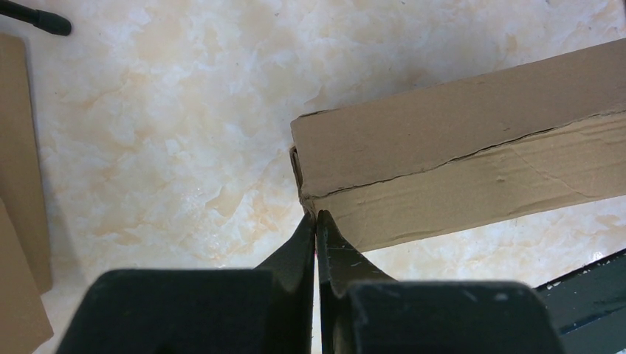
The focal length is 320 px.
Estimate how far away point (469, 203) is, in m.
0.166
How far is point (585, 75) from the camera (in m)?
0.172
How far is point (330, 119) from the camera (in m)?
0.175
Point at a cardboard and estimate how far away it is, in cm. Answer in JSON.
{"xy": [486, 149], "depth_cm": 16.1}
